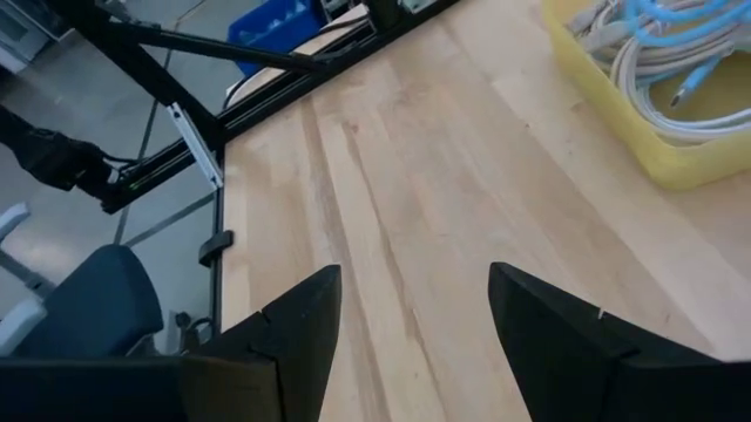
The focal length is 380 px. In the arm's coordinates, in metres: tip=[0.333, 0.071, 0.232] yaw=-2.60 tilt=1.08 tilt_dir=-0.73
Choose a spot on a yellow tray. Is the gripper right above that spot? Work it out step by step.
Yellow tray: pixel (682, 168)
Going straight down, the gripper lands at: (547, 412)
Gap right in the image ≈ 0.145 m
Gap up in the image ≈ 0.156 m
Image right, in the arm's axes = (cos(yaw), sin(yaw)) = (cos(-2.60), sin(-2.60)) = (-0.857, -0.516)
Image up, in the arm's axes = (-sin(yaw), cos(yaw)) = (0.516, -0.857)
Move = gap right × image right + gap up × image up = 0.145 × (-0.857, -0.516) + 0.156 × (0.516, -0.857) = (-0.044, -0.209) m
Target = tip + move = (0.333, 0.071) + (-0.044, -0.209) = (0.289, -0.138) m
Distance to move = √((-0.044)² + (-0.209)²) = 0.214 m
Lined up (within 0.02 m)? 0.214 ≥ 0.02, so no
